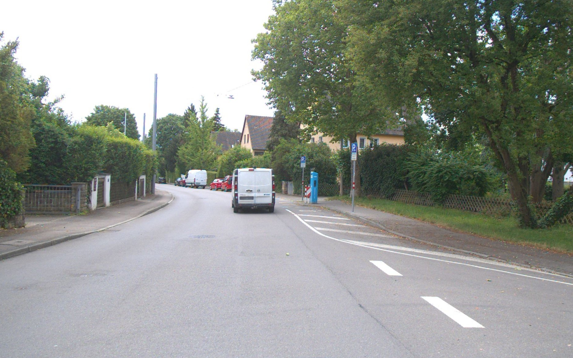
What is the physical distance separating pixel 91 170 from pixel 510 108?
14833mm

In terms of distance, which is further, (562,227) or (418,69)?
(562,227)

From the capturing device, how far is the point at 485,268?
9355 mm

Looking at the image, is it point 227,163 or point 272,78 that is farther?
point 227,163

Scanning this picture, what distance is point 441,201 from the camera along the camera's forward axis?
26170 millimetres

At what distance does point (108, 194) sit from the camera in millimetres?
21945

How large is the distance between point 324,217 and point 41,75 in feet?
40.8

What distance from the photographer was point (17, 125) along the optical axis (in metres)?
12.5

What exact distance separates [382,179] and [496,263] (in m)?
21.1

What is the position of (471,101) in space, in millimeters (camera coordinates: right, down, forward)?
(5161, -2058, 13750)

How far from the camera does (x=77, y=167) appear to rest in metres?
19.1

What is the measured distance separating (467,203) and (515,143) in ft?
36.9

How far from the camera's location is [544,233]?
626 inches

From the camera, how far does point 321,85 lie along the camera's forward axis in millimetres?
30917

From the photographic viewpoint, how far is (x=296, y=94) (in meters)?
28.8

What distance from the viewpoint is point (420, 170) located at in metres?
27.7

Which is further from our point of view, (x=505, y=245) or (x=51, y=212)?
(x=51, y=212)

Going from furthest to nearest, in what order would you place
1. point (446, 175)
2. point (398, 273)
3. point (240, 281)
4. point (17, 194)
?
point (446, 175)
point (17, 194)
point (398, 273)
point (240, 281)

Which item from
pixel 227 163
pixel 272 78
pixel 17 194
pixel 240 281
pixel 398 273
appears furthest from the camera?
pixel 227 163

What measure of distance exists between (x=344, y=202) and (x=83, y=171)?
15.5 meters

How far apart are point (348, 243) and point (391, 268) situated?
341 cm

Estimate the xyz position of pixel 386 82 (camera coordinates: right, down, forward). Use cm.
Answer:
(288, -267, 1426)

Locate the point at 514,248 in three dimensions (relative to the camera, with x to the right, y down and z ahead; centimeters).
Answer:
(550, 158, 1187)
